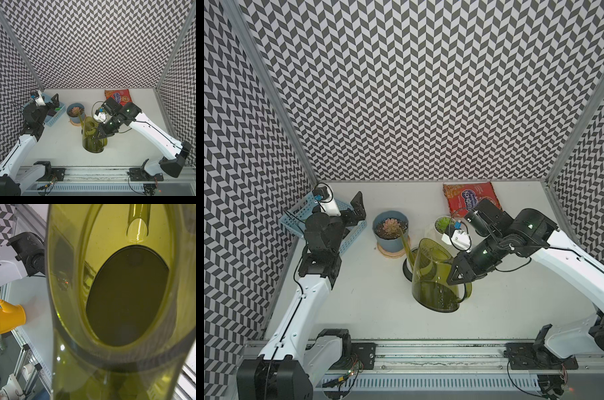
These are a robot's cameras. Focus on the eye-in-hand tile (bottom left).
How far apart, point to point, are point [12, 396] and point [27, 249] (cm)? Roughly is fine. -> That's roughly 75 cm.
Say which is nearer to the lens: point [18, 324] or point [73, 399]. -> Point [73, 399] is nearer.
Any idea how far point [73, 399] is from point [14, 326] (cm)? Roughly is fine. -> Straight line: 58 cm.
